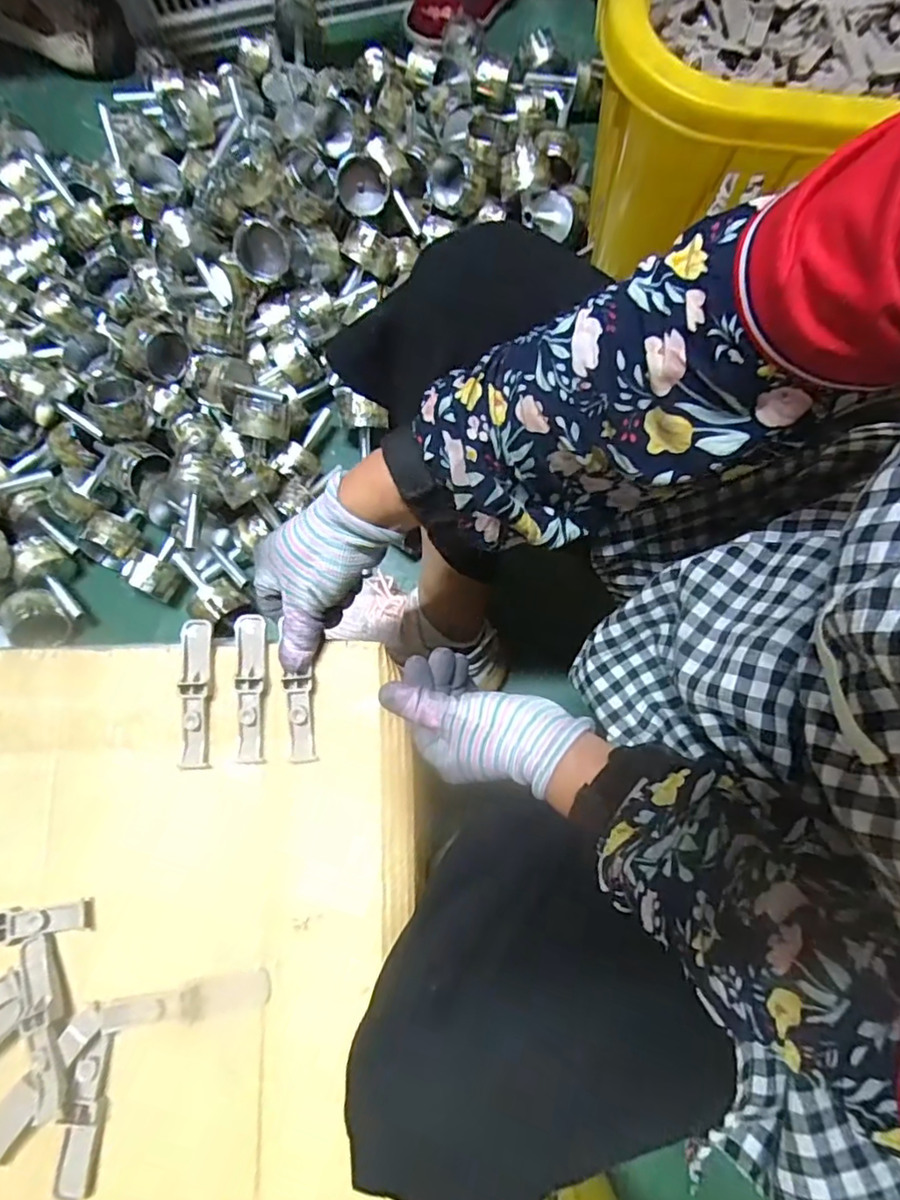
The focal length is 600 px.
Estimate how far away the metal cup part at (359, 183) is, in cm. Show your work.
Endpoints: (363, 154), (363, 220)
Real size: about 7.8 cm
Size in pixels = 220 - 154 = 66 px
Depth = focal length * real size / size in pixels = 600 * 7.8 / 66 = 70.9 cm
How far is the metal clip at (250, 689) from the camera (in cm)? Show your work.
Endpoints: (249, 614), (249, 764)
Real size: about 10.4 cm
Size in pixels = 764 - 614 = 150 px
Depth = focal length * real size / size in pixels = 600 * 10.4 / 150 = 41.6 cm
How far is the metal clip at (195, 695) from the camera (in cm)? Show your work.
Endpoints: (195, 619), (195, 770)
Real size: about 10.4 cm
Size in pixels = 770 - 619 = 151 px
Depth = focal length * real size / size in pixels = 600 * 10.4 / 151 = 41.3 cm
